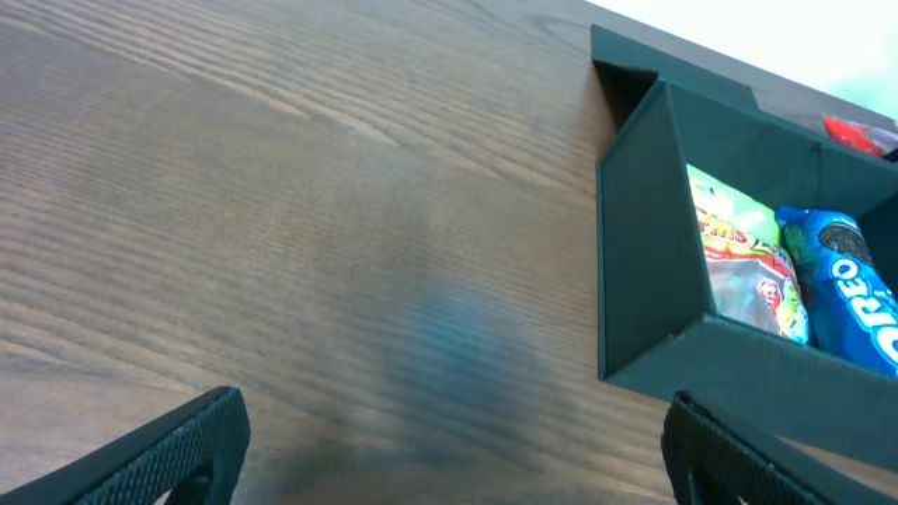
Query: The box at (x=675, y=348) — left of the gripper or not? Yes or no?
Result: no
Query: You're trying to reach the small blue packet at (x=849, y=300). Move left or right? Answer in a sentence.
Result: In this image, the small blue packet at (x=849, y=300) sits on the gripper's right.
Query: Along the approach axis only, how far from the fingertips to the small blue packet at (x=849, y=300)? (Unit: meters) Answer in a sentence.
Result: In the gripper's forward direction, the gap from the tips to the small blue packet at (x=849, y=300) measures 0.164 meters.
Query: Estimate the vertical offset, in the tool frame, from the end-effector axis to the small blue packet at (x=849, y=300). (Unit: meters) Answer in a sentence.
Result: The TCP, moving up or down in the gripper's own frame to center on the small blue packet at (x=849, y=300), needs to go 0.075 meters down.
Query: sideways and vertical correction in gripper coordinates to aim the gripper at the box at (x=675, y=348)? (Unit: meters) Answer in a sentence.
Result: To center the box at (x=675, y=348) on the tool axis, the gripper moves 0.099 meters right and 0.054 meters down.
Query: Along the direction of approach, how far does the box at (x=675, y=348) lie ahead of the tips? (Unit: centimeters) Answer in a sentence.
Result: The box at (x=675, y=348) lies ahead of the gripper tips, along the gripper axis, by 9.2 centimeters.
